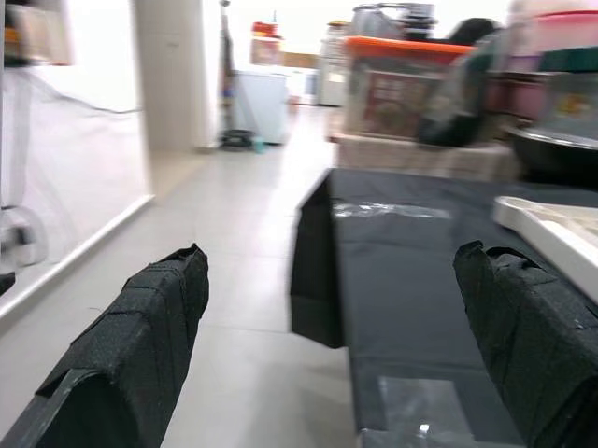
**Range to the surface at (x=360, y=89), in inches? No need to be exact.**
approx. 45 in

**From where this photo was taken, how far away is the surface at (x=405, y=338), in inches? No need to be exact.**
approx. 13 in

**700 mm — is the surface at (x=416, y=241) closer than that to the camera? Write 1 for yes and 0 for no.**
1

